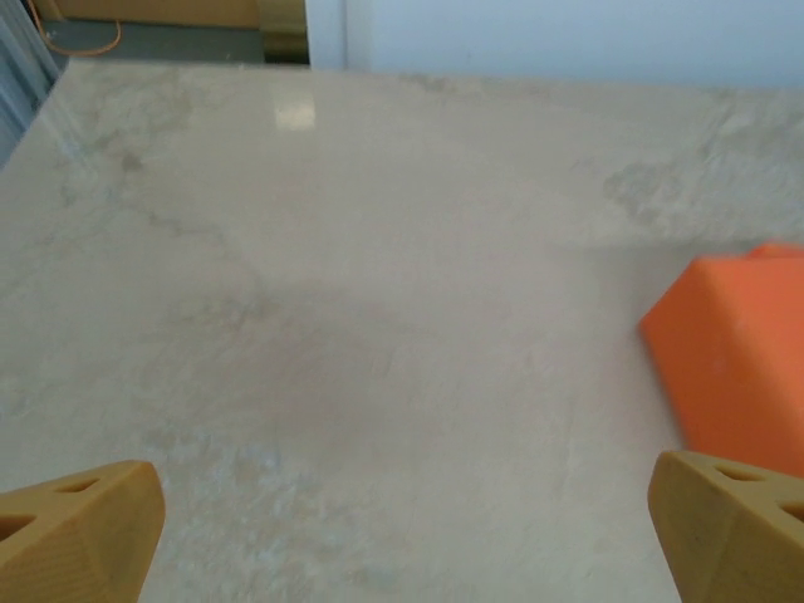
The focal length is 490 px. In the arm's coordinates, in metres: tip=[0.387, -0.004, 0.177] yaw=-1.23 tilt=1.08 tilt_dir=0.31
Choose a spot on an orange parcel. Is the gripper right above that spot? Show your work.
Orange parcel: pixel (741, 366)
Spot straight below the gripper: (379, 575)
Error right in the image ≈ 0.165 m
Error up in the image ≈ 0.079 m
Image right, in the arm's axes = (cos(yaw), sin(yaw)) = (cos(-1.23), sin(-1.23)) = (0.334, -0.942)
Image up, in the arm's axes = (-sin(yaw), cos(yaw)) = (0.942, 0.334)
Move = error right * image right + error up * image up = 0.165 * (0.334, -0.942) + 0.079 * (0.942, 0.334) = (0.130, -0.129) m
Goal = tip + move = (0.387, -0.004) + (0.130, -0.129) = (0.517, -0.133) m
Distance to move = sqrt(0.130^2 + (-0.129)^2) = 0.183 m
Lined up (within 0.02 m)? 0.183 >= 0.02, so no
